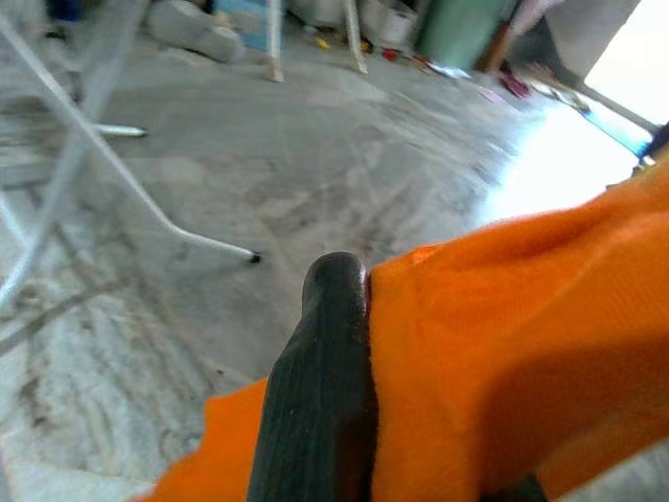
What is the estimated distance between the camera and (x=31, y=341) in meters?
0.731

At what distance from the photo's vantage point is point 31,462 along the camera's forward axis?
0.615 metres

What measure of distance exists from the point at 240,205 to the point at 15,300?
1.697ft

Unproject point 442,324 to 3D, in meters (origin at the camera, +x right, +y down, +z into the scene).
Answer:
(0.015, 0.011, 0.063)

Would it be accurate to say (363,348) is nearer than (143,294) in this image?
Yes

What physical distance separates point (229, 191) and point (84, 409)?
620 millimetres

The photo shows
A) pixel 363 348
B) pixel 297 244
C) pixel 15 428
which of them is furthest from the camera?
pixel 297 244

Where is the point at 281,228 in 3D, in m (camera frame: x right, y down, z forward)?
(-0.151, -0.061, 1.090)

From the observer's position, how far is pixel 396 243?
1.194m

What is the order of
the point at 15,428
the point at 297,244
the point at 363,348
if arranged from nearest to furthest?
the point at 363,348 → the point at 15,428 → the point at 297,244

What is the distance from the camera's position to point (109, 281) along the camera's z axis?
2.780 feet

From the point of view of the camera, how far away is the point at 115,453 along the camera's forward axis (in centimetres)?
65.4

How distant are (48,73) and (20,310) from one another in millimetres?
469

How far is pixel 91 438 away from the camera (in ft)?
2.160

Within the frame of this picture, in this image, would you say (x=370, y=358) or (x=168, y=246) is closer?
(x=370, y=358)

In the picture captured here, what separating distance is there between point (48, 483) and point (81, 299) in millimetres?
323

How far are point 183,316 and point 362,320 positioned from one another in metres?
0.847

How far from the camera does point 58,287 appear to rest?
81.0 centimetres

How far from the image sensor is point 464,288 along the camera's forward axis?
66mm

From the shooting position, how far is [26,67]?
19.04 inches

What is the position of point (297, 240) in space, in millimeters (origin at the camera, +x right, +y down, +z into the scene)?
(-109, -31, 1080)

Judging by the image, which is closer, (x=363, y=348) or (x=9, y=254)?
(x=363, y=348)

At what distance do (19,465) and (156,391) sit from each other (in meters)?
0.200
